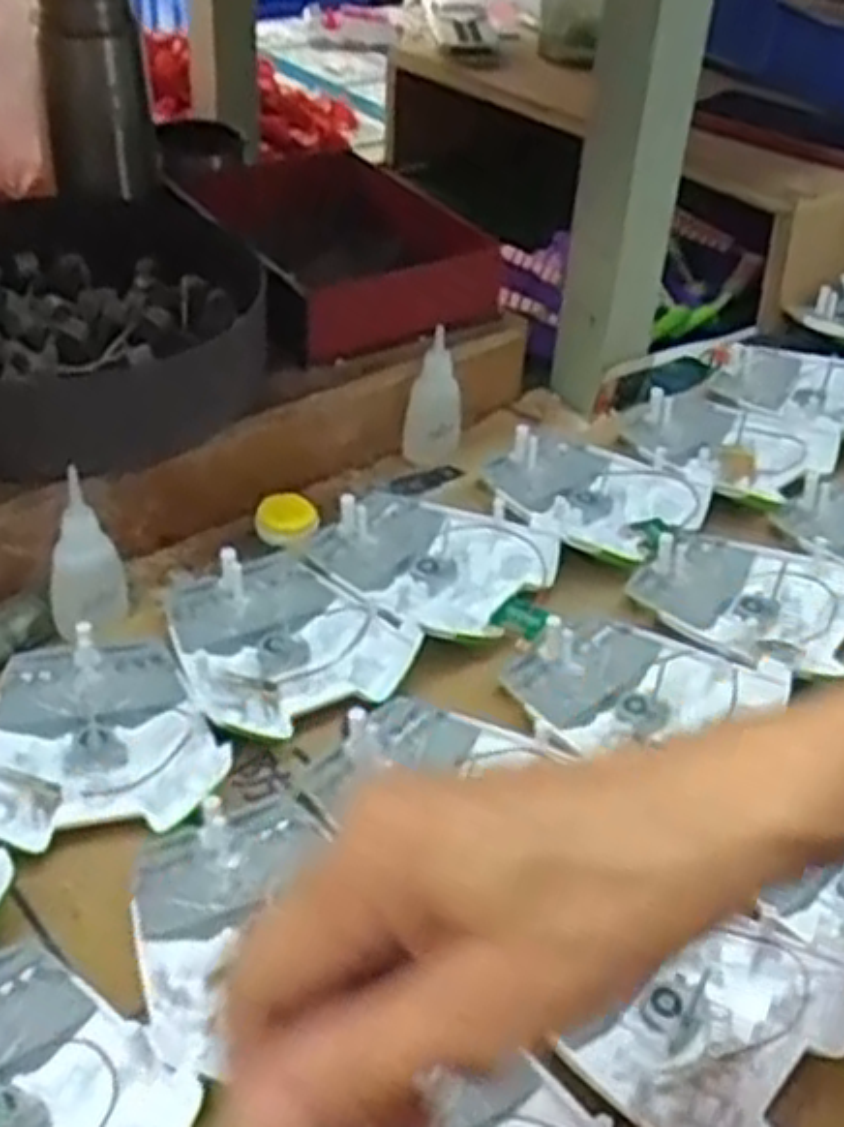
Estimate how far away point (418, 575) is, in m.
0.606
